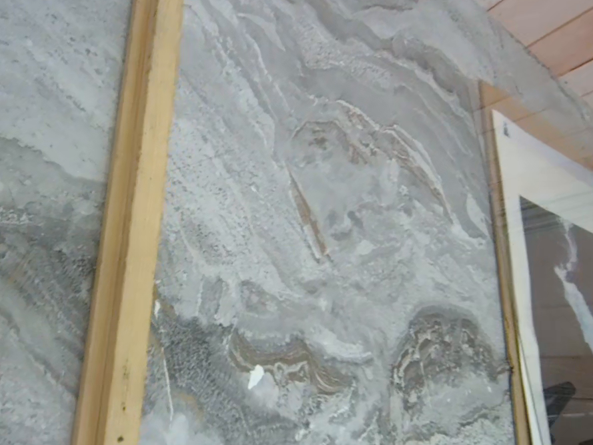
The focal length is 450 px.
3D dist the spot at pixel column 159, row 390 to the spot at pixel column 385, row 325 (m) ... 0.16
viewer distance to the spot at pixel column 383, row 130 (m) ... 0.35
farther from viewpoint the spot at pixel column 264, row 134 vs the spot at pixel column 176, row 341 ... spot at pixel column 264, row 134
larger camera distance the spot at pixel column 558, row 343 or the spot at pixel column 385, row 325 ... spot at pixel column 558, row 343
